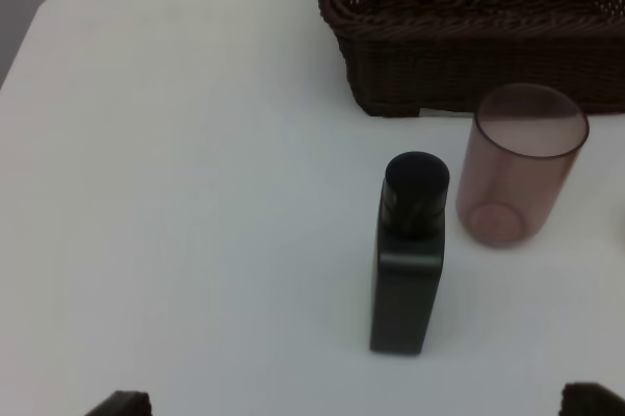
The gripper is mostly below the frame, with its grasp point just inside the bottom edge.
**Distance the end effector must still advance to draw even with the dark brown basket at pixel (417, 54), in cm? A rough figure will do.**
36 cm

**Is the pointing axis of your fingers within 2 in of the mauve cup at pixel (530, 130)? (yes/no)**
No

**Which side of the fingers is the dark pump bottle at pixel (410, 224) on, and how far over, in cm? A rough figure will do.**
Right: 3 cm

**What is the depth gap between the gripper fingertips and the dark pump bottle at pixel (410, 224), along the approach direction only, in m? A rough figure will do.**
0.19 m

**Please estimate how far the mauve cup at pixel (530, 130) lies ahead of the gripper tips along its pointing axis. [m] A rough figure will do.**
0.30 m

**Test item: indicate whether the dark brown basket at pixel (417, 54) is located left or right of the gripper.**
Right

